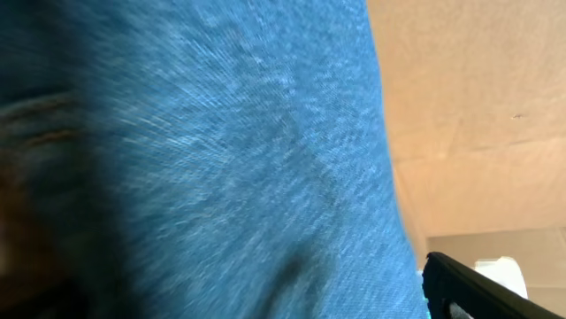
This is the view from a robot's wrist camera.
Tell me how far into the scene the point at (x=398, y=299) sits, measured from the camera. Give it in meters.
0.154 meters.
Tell me how far into the scene the point at (x=376, y=148) sits, measured from the camera. Give it in meters.
0.148 meters.
Tell me how far into the scene the point at (x=456, y=29) sits, measured from the camera. Give it in meters.
0.343 meters.
